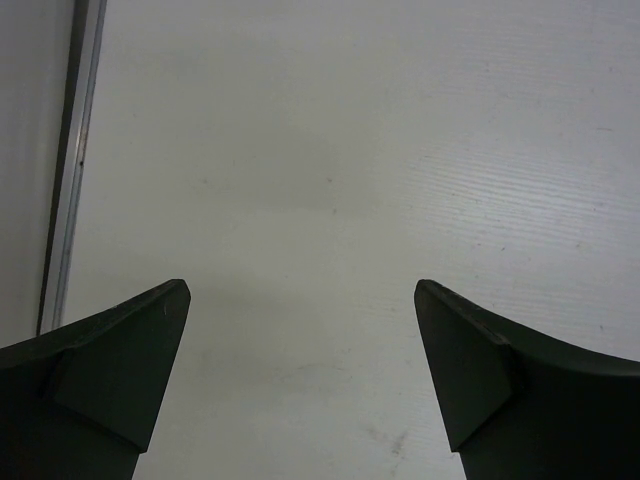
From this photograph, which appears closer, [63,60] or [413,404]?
[413,404]

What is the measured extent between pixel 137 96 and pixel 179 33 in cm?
6.0

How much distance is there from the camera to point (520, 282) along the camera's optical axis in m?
0.291

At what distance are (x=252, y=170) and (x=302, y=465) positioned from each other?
9.23 inches

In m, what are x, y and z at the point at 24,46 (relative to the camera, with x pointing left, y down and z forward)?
(0.236, -0.163, 0.317)

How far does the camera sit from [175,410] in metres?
0.310

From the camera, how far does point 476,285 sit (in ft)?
0.963

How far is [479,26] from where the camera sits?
0.292 metres

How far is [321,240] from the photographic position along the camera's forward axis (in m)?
0.300

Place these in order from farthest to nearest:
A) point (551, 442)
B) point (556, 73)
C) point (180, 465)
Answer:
point (180, 465) > point (556, 73) > point (551, 442)

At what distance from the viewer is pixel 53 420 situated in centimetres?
7.6

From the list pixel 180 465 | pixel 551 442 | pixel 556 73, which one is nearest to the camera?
pixel 551 442

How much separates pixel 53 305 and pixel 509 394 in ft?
1.157

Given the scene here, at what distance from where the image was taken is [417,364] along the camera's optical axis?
29.5 centimetres

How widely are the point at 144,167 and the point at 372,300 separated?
0.209 meters

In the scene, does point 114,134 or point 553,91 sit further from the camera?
point 114,134

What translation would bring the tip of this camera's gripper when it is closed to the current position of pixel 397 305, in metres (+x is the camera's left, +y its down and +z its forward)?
(-0.070, 0.029, 0.148)

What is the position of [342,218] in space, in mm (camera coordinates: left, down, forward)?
(-23, -21, 299)

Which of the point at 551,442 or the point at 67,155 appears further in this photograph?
the point at 67,155

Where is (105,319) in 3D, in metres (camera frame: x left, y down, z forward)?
(0.055, 0.020, 0.102)

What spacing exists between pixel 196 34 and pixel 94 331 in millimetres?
286

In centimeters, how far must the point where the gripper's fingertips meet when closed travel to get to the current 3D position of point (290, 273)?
15.4

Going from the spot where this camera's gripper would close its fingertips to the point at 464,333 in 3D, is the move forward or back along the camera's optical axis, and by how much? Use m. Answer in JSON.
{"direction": "back", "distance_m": 0.048}

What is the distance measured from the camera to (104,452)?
9.4cm

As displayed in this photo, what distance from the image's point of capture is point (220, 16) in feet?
1.001

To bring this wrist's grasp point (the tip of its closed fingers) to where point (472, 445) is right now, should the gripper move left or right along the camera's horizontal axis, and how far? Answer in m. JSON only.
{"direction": "right", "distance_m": 0.045}

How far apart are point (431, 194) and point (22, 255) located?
0.339 metres
